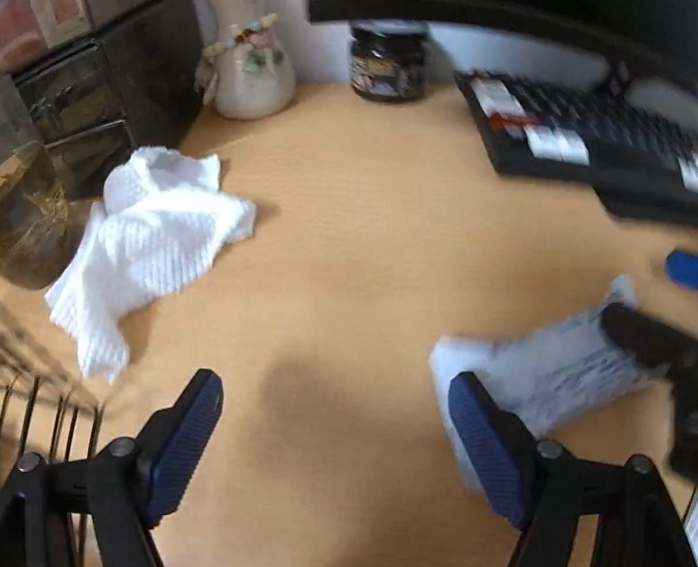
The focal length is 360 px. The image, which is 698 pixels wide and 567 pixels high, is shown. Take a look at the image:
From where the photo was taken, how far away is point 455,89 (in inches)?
11.09

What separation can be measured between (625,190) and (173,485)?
0.979 feet

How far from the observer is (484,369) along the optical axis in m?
0.13

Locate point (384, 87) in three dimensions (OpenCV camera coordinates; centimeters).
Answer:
(2.9, -15.3, 24.8)

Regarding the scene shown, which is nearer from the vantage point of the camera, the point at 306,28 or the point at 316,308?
the point at 316,308

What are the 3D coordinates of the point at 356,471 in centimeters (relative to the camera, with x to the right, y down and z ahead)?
(0.3, 6.9, 11.8)

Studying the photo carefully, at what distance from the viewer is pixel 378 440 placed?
0.12 m

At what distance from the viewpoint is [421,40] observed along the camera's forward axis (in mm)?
225

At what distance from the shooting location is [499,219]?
0.19m

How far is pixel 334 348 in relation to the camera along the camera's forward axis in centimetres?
14.7

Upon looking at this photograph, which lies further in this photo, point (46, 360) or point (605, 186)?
point (605, 186)

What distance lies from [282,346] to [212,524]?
0.265ft

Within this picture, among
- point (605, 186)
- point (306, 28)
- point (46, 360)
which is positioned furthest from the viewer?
point (306, 28)

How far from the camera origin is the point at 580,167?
192 mm

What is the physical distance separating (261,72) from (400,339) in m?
0.21

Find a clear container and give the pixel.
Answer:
[11, 214]

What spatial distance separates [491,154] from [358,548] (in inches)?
8.62

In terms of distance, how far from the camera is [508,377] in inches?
4.78
